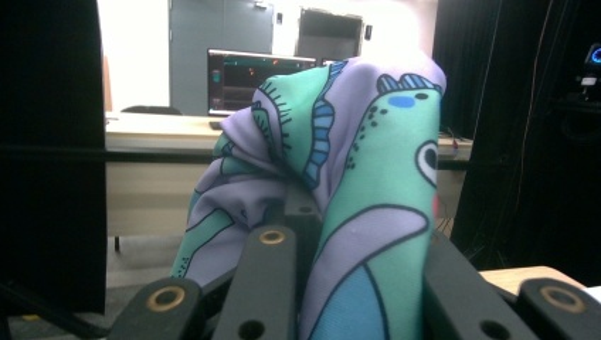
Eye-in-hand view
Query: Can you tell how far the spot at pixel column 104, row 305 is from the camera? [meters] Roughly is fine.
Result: about 1.15 m
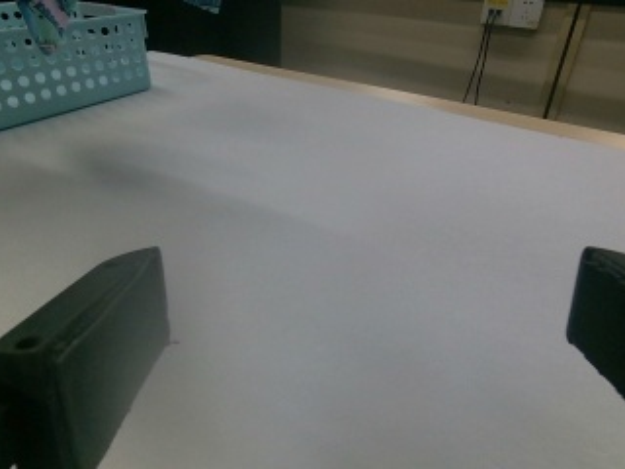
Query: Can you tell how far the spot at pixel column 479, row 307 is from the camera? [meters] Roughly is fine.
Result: about 0.21 m
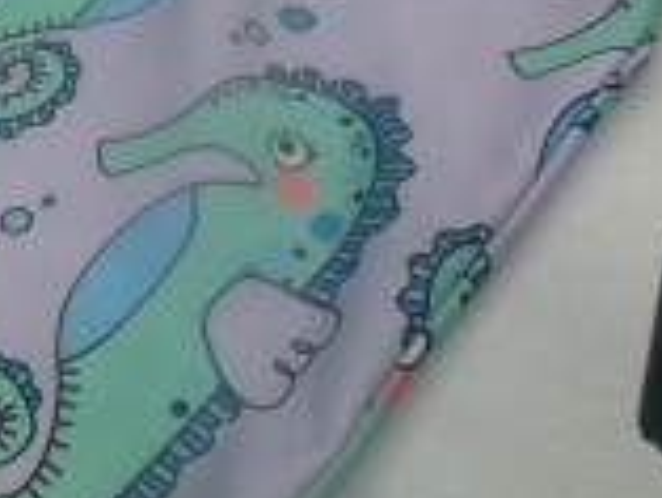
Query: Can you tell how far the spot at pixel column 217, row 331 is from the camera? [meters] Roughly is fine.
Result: about 0.16 m
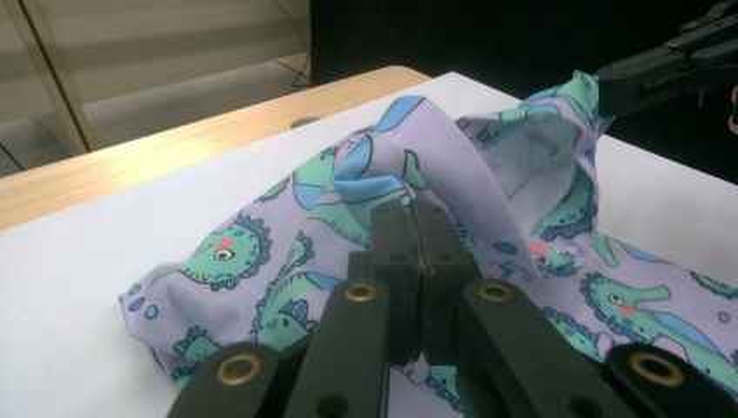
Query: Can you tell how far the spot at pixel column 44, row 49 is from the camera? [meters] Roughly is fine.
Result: about 1.06 m
